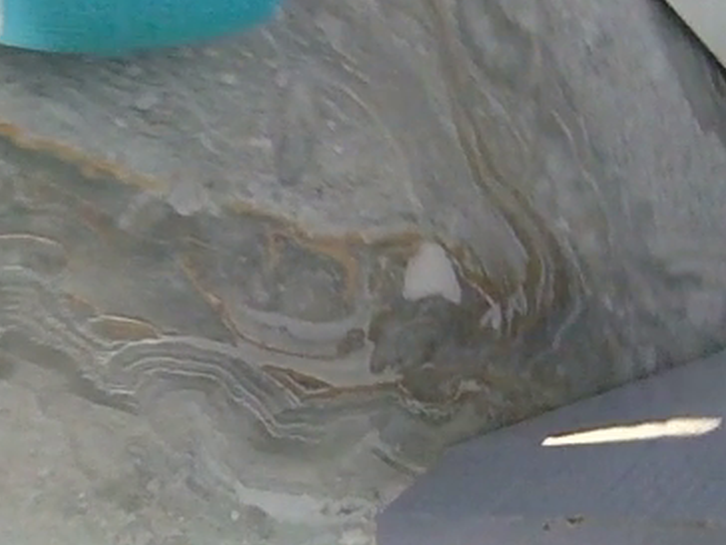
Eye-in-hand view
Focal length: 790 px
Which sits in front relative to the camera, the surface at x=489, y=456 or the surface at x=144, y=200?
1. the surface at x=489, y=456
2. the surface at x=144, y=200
2.
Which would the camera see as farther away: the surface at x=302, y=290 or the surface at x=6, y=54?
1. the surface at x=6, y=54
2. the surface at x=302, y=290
2.
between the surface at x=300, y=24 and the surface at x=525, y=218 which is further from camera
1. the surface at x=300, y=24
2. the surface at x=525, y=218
2.
